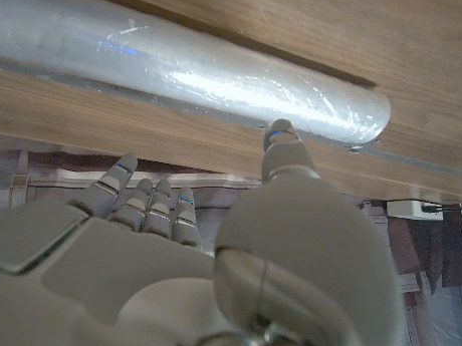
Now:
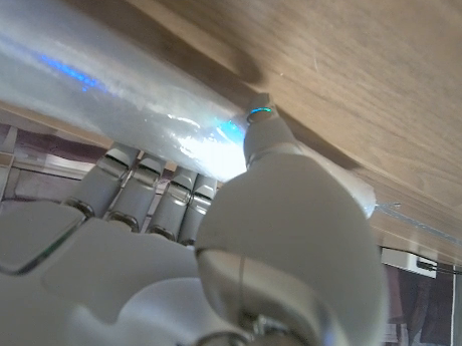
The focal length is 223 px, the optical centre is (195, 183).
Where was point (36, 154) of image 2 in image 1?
[48, 171]
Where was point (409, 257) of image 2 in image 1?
[413, 204]
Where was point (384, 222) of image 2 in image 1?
[376, 167]
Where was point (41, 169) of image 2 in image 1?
[54, 184]
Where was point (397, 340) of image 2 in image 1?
[419, 288]
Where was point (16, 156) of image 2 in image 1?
[30, 176]
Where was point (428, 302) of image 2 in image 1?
[443, 246]
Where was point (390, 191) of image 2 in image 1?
hidden
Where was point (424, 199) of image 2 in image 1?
[395, 126]
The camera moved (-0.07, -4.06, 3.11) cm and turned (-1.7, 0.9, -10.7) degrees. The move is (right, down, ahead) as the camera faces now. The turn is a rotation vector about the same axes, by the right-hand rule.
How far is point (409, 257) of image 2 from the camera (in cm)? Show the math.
Same point in image 1: (413, 204)
Lens distortion: small, but non-square pixels can throw off triangulation
Depth by eye ≈ 65.1 cm
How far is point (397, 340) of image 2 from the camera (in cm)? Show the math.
Same point in image 1: (419, 288)
Lens distortion: small, but non-square pixels can throw off triangulation
Depth by eye ≈ 68.0 cm
